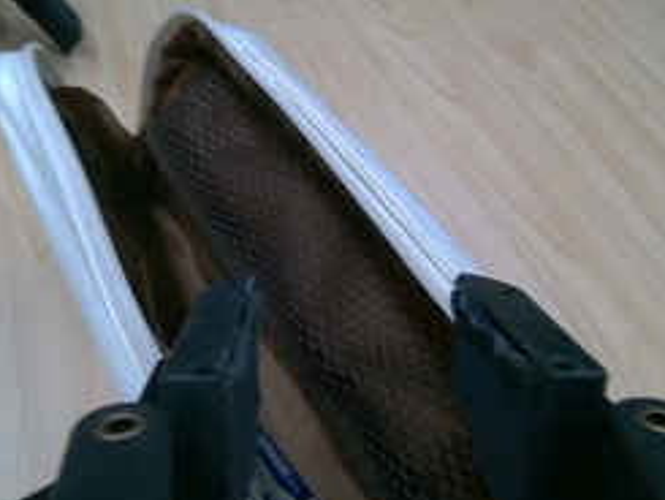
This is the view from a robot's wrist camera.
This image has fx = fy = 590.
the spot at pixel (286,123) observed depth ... 170 millimeters
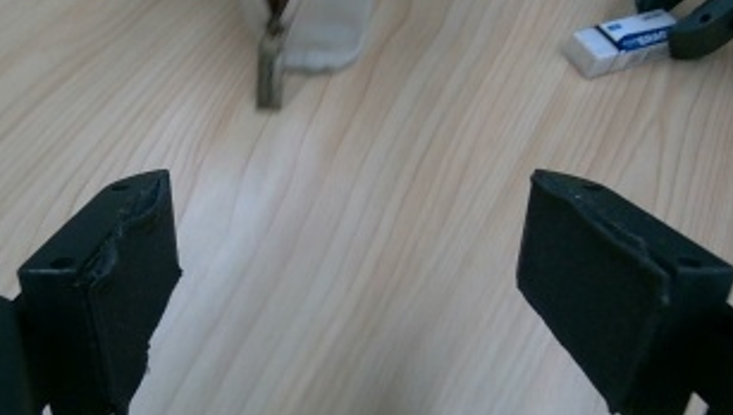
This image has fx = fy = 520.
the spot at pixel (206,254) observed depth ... 161 millimeters
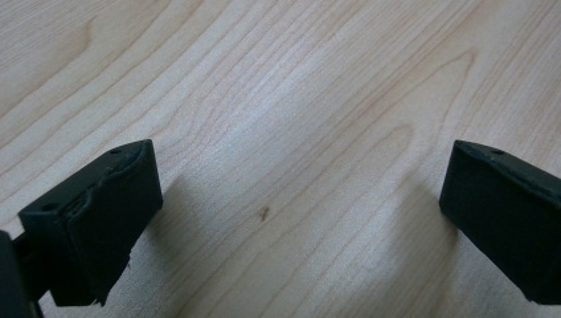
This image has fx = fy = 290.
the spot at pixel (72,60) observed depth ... 118 millimeters
